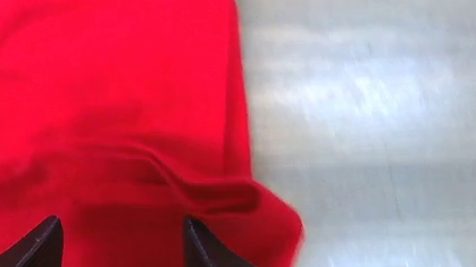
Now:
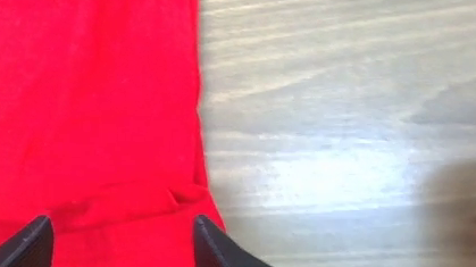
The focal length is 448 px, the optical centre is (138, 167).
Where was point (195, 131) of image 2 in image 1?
[230, 27]
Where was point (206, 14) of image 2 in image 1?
out of view
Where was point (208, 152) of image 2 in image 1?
[248, 63]
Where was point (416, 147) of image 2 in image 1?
out of view
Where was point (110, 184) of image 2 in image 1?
[91, 118]
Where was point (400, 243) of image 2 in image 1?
out of view
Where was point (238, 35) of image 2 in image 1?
out of view
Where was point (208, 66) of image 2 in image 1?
out of view
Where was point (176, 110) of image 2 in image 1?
out of view
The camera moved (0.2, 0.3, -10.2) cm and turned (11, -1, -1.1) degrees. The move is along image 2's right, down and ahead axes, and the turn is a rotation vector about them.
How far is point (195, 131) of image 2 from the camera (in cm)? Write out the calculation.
Same point in image 1: (230, 27)
Lens distortion: small
Corrected for the turn = (230, 27) rotated by (-11, 1, 1.1) degrees = (236, 119)
Shift in x = 236 − 195 = 41 px
Pixels from centre = 236 − 138 = 98 px
Depth = (focal length × move right − pixels from centre × move ahead) ÷ shift = (448 × 0.2 − 98 × (-10.2)) ÷ 41 = (89.6 − (-999.6)) ÷ 41 = 1089.2 ÷ 41 = 26.6 cm
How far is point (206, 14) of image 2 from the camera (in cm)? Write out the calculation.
Same point in image 1: out of view, so can't triangulate
Depth by eye ≈ 27.7 cm
